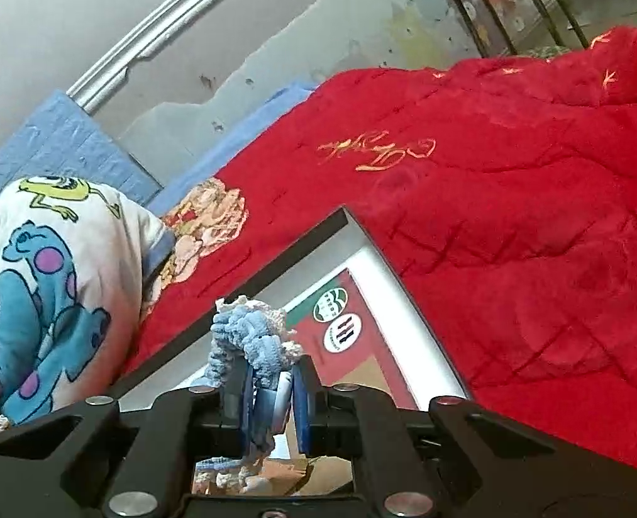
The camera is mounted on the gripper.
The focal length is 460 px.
Which of the two, the blue scrunchie at (251, 342) or the spot at (509, 272), is further from the camera? Reply in plain English. Answer: Of the two, the blue scrunchie at (251, 342) and the spot at (509, 272), the farther is the spot at (509, 272).
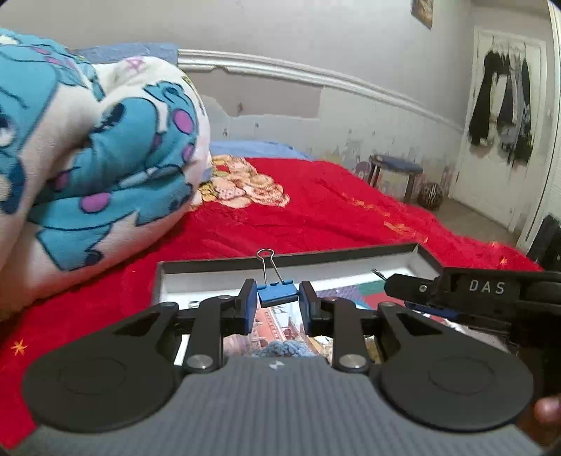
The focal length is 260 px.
Which of the two, the red bedspread at (316, 218) or the shallow dark box at (337, 256), is further from the camera? Reply in plain English. Answer: Of the two, the red bedspread at (316, 218) and the shallow dark box at (337, 256), the farther is the red bedspread.
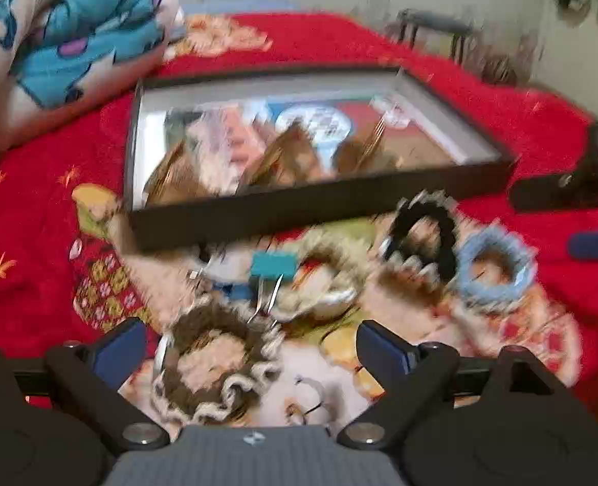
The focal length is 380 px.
Which of the two, the teal binder clip at (272, 265) or the spot at (171, 63), is further from the camera? Reply in plain English. Answer: Of the two, the teal binder clip at (272, 265) and the spot at (171, 63), the farther is the spot at (171, 63).
